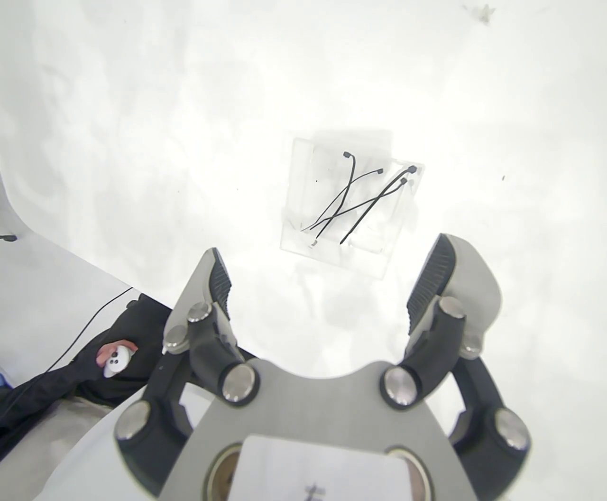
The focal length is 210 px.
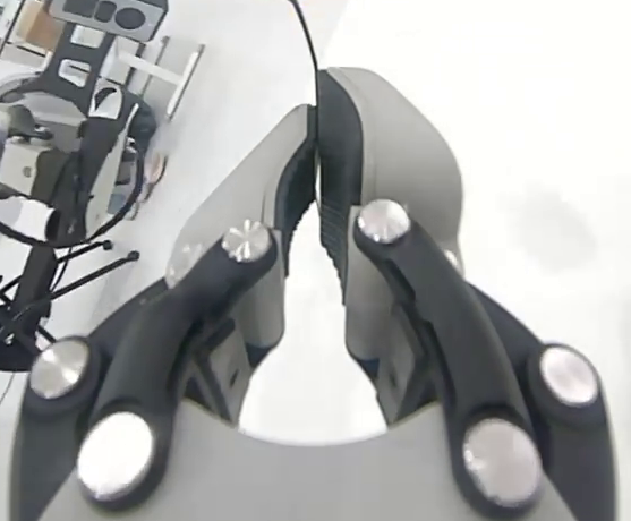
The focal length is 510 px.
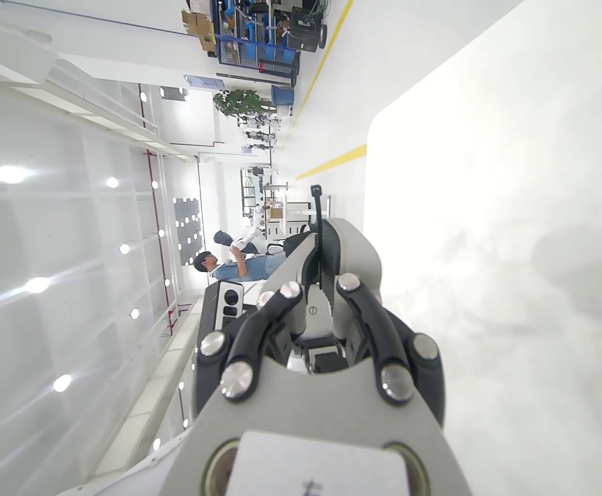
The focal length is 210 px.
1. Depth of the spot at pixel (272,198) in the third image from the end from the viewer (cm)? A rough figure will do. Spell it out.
Twenty-one centimetres.
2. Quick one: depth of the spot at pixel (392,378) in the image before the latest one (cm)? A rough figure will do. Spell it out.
Nine centimetres.
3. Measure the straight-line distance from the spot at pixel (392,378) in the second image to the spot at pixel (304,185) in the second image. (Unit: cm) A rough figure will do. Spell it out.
Four centimetres.
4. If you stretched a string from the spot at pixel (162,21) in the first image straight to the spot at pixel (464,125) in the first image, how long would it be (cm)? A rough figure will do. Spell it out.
Twenty-six centimetres.
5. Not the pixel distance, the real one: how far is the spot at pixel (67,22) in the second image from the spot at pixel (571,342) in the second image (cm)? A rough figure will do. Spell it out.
Thirty-seven centimetres.
